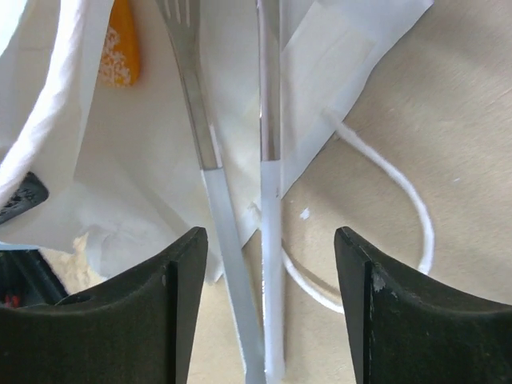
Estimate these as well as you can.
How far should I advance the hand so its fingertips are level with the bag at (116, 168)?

0.101 metres.

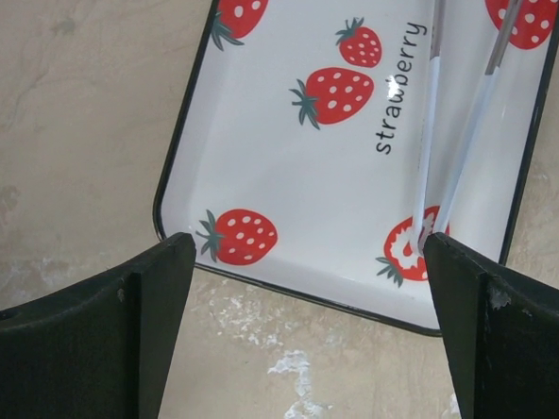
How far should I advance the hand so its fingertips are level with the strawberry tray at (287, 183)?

0.129 metres.

